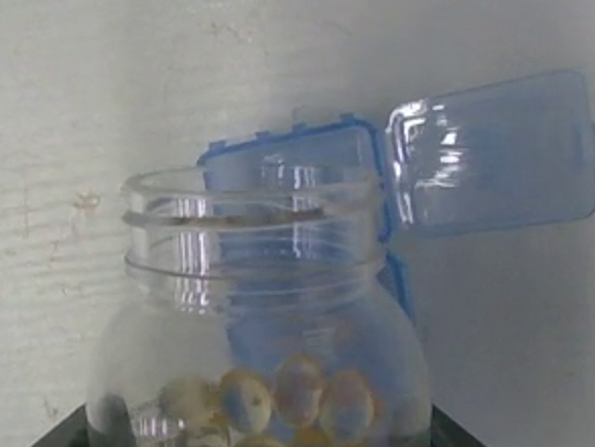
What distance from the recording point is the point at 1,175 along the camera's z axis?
0.633ft

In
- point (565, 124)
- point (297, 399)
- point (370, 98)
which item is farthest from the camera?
point (370, 98)

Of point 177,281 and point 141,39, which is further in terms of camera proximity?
point 141,39

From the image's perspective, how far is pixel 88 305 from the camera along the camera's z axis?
19.5 cm

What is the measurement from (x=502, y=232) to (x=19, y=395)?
5.03 inches

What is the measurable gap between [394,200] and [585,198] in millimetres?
38

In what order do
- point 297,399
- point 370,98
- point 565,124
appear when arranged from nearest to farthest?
1. point 297,399
2. point 565,124
3. point 370,98

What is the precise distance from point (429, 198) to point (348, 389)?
0.238 feet

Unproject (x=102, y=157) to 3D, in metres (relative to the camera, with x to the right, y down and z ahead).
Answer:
(-0.047, -0.016, 0.191)

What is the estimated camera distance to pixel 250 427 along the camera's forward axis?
99mm

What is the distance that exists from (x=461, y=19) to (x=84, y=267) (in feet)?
0.348

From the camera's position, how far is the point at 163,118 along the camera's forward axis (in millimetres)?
190

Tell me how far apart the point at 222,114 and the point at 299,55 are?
0.073ft

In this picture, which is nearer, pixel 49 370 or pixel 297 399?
pixel 297 399

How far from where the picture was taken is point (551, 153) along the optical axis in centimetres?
15.3

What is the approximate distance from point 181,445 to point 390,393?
0.029 meters

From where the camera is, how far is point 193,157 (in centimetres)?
19.1

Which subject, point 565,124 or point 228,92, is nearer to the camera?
point 565,124

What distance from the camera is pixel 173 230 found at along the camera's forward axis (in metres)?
0.096

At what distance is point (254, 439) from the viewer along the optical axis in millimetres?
98

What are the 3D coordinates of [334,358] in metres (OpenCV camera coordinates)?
(0.005, 0.018, 0.102)

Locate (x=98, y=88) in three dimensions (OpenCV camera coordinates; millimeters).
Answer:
(-47, -31, 190)

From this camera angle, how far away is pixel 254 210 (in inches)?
3.72
